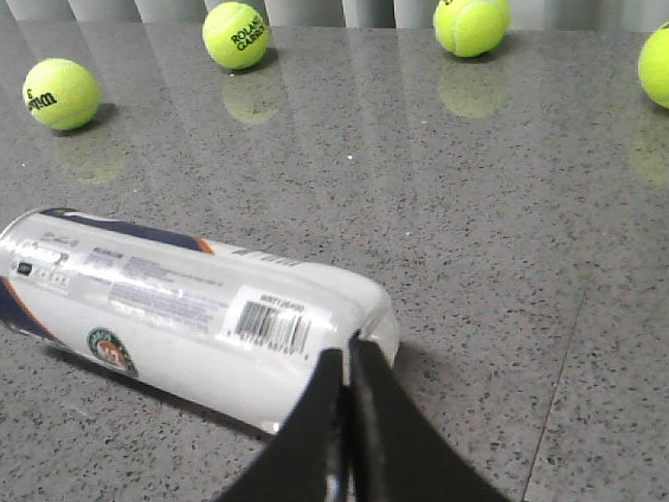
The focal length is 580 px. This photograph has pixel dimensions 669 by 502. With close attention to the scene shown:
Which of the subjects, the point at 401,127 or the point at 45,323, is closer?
the point at 45,323

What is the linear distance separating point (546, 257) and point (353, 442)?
267mm

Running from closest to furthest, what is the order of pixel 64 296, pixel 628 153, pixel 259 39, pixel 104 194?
pixel 64 296 < pixel 628 153 < pixel 104 194 < pixel 259 39

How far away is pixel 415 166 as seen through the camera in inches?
16.75

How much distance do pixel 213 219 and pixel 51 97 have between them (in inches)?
9.64

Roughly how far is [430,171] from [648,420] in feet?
0.722

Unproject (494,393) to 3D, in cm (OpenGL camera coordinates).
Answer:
(7.4, -6.6, -27.2)

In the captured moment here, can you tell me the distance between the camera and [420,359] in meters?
0.293

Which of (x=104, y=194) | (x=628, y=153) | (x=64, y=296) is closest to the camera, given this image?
(x=64, y=296)

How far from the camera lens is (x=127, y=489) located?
26.8 centimetres

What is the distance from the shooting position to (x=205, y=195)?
442 millimetres

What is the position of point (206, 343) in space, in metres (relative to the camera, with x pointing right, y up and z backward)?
(-0.053, -0.039, -0.246)

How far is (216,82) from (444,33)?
0.782ft

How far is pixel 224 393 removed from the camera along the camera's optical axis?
9.71 inches

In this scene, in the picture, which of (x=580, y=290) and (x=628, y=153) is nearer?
(x=580, y=290)

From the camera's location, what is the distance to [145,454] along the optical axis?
0.280 metres

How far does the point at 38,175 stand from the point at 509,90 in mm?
410

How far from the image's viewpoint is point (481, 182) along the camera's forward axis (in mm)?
397

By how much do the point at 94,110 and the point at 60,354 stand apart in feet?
1.026

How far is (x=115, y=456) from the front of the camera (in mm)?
282

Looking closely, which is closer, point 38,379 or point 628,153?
point 38,379

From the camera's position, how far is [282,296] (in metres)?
0.239

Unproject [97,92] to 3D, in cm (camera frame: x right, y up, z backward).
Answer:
(-23.1, 15.4, -57.0)
